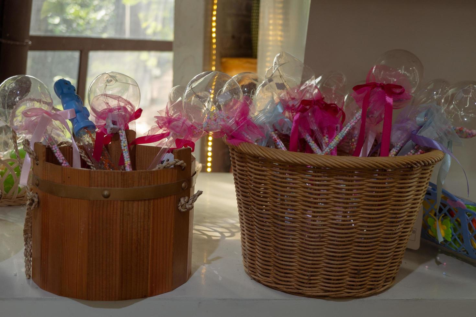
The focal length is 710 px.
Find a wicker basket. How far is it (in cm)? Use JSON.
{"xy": [327, 217], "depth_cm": 107.0}
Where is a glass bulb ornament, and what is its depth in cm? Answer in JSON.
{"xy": [211, 101], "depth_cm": 112.0}
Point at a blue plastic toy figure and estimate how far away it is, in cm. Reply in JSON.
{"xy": [83, 124], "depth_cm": 113.9}
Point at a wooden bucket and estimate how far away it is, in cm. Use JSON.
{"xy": [111, 227], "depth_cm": 105.2}
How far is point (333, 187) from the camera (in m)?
1.05
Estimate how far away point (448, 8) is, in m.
1.42
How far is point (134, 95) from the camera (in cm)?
119.3
